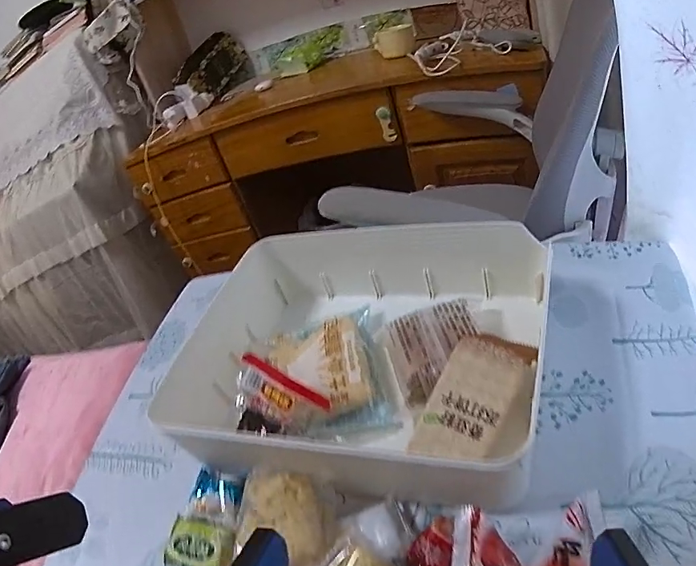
How far does the camera sit from the point at (86, 131), in millimetres? Reply in plain English. Measured from the camera, the point at (86, 131) is 1380 millimeters away.
How far from the camera would you say the point at (211, 321) is, in millimetres? Reply in plain English. In this image, the depth of the point at (211, 321) is roughly 468 millimeters.
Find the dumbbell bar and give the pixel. I don't see any dumbbell bar in this image.
Point to a green packet, then give the depth in millimetres. (198, 542), 349 millimeters
